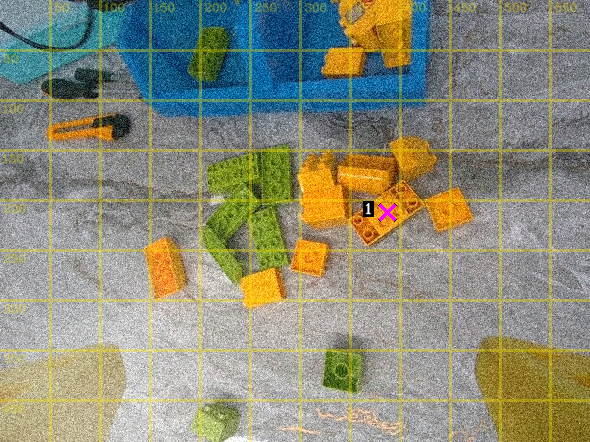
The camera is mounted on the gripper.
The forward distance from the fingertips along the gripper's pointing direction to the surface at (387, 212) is 23 centimeters.
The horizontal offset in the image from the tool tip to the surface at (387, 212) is 8 centimeters right.
